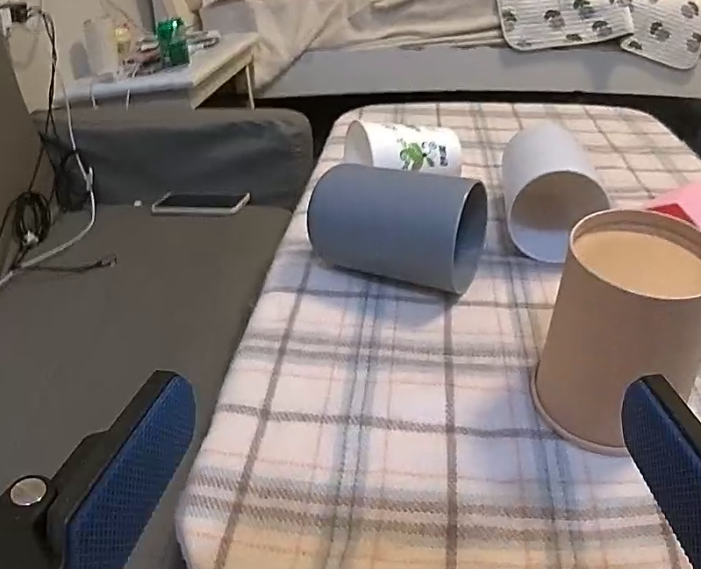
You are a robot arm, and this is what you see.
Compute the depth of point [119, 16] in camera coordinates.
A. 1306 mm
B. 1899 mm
A
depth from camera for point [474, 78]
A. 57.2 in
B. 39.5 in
A
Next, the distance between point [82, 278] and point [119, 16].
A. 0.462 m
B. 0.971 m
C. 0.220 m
B
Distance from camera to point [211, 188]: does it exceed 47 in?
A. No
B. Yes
A
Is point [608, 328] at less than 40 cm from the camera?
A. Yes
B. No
A
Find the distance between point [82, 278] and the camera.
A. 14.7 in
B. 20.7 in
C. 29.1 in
C
